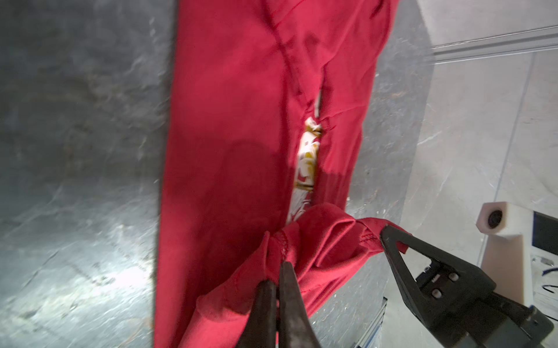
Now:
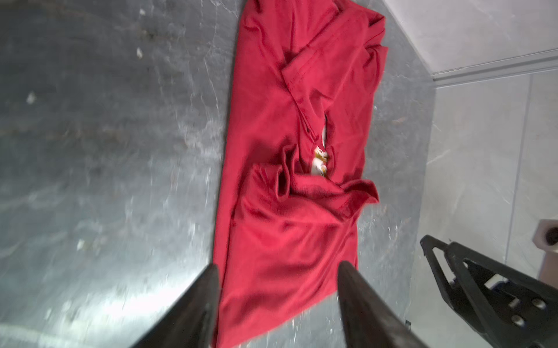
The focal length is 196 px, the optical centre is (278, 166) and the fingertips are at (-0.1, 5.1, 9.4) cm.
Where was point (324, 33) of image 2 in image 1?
out of view
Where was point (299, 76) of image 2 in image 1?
[289, 5]
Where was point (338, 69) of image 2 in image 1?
[342, 8]
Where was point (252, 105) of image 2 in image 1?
[216, 41]
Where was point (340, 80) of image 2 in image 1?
[344, 25]
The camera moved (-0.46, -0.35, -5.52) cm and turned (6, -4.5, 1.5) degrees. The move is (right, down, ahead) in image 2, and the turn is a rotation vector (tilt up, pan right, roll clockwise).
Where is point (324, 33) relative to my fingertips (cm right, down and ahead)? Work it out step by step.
Same point in image 1: out of view, so can't triangulate
Estimated depth ~ 21.9 cm
Right of the camera ~ 5.1 cm
Down from the camera ~ -13.9 cm
From the fingertips = (right, down, depth) - fingertips = (5.1, -13.9, 21.9) - (-0.1, 5.1, 9.4) = (5.2, -19.0, 12.5) cm
Would closing now pinch that exact spot? no
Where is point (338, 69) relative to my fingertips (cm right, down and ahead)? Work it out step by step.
Same point in image 1: (342, 8)
Lens distortion: small
Without the rotation = (342, 8) rotated by (-6, 4.5, -1.5) degrees = (350, 34)
Shift in y = 34 - 69 = -35 px
Pixels from centre = 34 - 166 = -132 px
Depth = (focal length * move down - pixels from centre * move ahead) / shift = (196 * (-0.35) - (-132) * (-5.52)) / (-35) = (-68.6 - 728.64) / (-35) = -797.24 / (-35) = 22.8 cm
Right of the camera ~ 6.9 cm
Down from the camera ~ -10.6 cm
From the fingertips = (right, down, depth) - fingertips = (6.9, -10.6, 22.8) - (-0.1, 5.1, 9.4) = (7.0, -15.7, 13.4) cm
Would closing now pinch that exact spot? no
